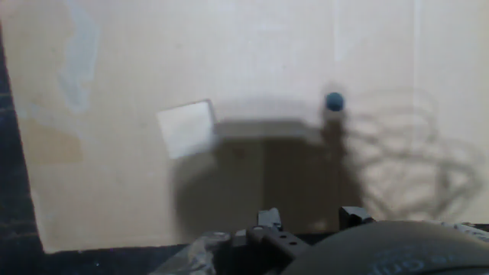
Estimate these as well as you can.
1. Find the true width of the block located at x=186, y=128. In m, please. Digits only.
0.052
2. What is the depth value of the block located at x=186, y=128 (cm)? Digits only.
33.6
